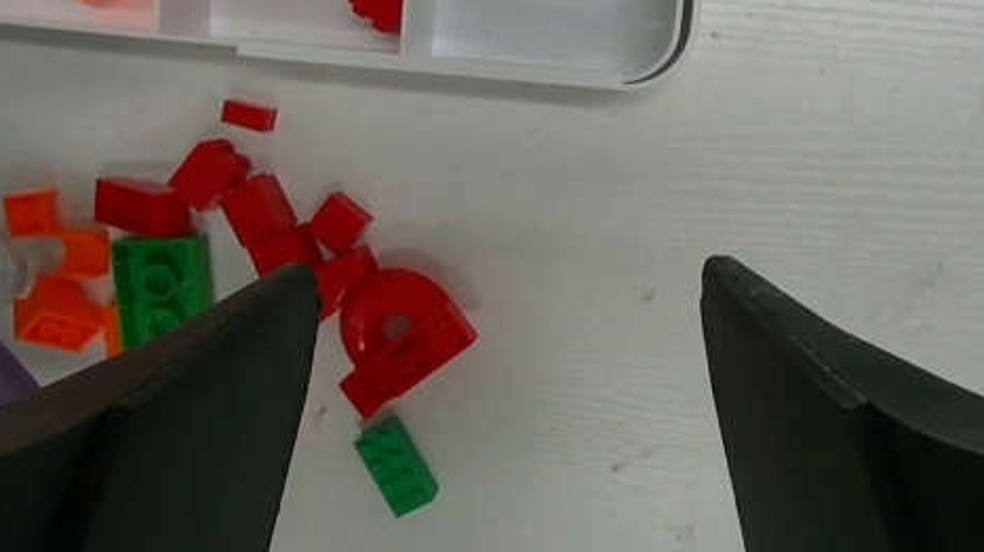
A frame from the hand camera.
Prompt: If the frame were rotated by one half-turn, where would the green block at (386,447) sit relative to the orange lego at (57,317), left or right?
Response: left

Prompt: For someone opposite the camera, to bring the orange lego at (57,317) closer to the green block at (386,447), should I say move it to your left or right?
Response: left

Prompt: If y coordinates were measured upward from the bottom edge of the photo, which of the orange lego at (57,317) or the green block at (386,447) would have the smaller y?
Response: the green block

